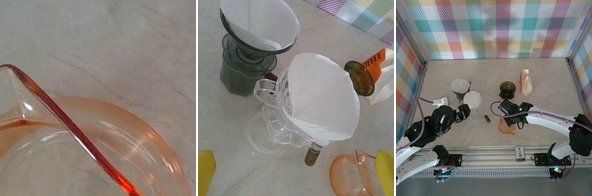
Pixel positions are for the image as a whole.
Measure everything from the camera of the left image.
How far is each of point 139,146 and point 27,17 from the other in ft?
0.264

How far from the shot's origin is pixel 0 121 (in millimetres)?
178

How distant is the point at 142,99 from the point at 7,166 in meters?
0.071

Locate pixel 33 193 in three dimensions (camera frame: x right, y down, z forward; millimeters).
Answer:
(-30, 46, 178)

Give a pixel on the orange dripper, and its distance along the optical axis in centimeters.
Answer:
(49, 191), 17.8 centimeters

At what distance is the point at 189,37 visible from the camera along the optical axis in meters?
0.173

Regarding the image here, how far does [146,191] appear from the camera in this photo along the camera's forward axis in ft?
0.572

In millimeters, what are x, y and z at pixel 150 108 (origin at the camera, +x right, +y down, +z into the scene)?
(26, 5, 174)

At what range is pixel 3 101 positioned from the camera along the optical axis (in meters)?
0.179

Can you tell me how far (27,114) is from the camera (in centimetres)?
17.7

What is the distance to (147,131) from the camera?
0.570 feet

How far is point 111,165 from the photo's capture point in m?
0.175

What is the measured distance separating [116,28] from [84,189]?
0.080m

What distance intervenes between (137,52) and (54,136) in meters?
0.056

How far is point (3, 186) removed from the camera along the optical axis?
0.178 m
